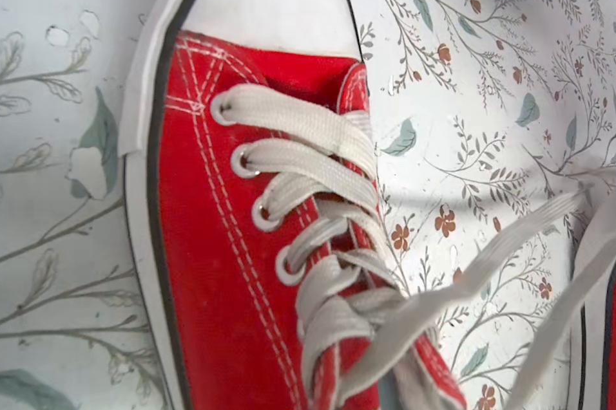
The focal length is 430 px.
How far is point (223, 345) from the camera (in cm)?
11.9
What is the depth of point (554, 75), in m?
0.309
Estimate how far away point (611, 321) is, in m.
0.279
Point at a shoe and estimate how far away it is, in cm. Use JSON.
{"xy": [248, 146], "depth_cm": 12.9}
